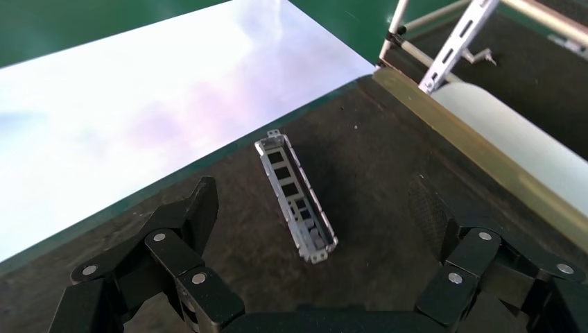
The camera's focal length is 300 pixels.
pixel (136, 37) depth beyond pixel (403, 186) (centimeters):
6.7
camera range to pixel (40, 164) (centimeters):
30.4
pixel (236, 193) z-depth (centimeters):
31.1
